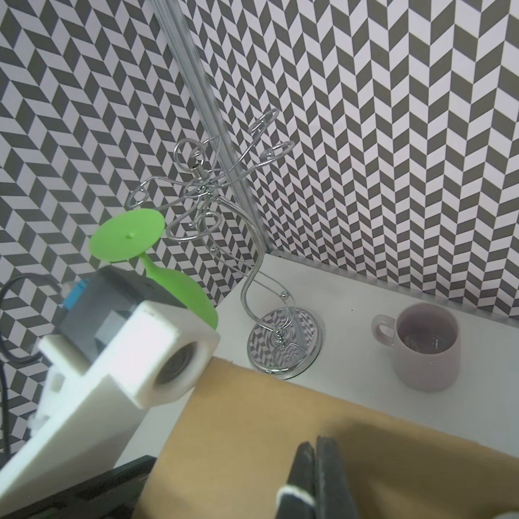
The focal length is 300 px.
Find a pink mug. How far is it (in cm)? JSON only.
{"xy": [423, 339], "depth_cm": 47.4}
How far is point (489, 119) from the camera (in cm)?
35.1
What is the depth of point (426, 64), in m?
0.353
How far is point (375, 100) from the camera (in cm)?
41.5
